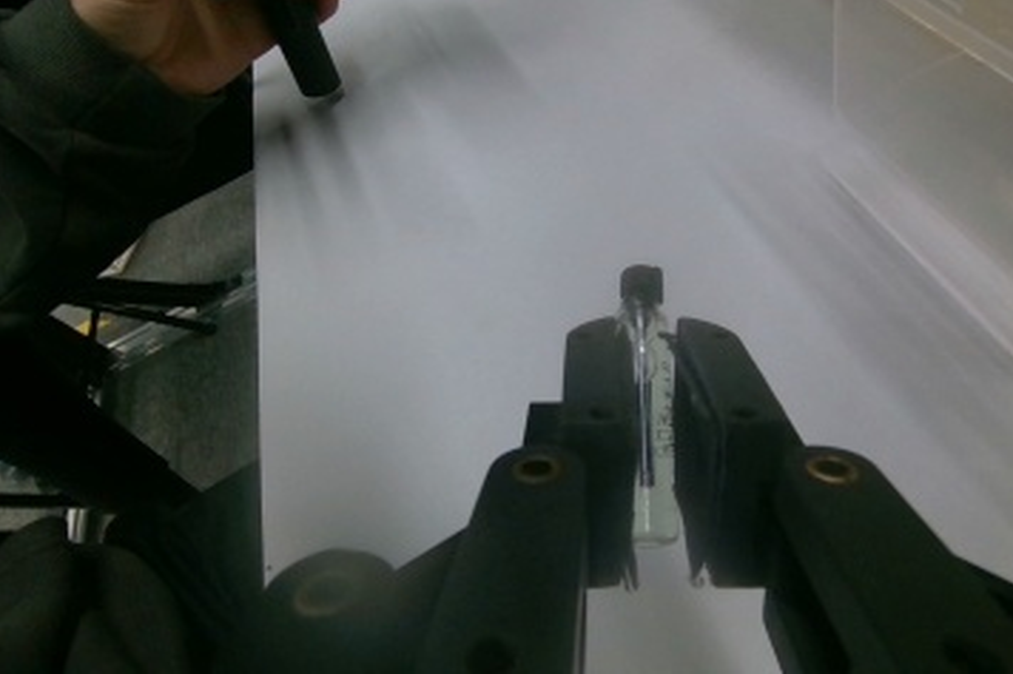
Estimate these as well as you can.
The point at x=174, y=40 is 7 centimeters above the work surface.
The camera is 18 centimeters above the work surface.
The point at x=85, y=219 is 3 centimeters above the work surface.
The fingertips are 9 centimeters off the work surface.
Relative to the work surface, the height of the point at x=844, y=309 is 0 centimeters.
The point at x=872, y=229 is 0 centimeters above the work surface.
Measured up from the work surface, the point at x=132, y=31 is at 9 centimeters.
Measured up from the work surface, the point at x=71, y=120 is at 7 centimeters.
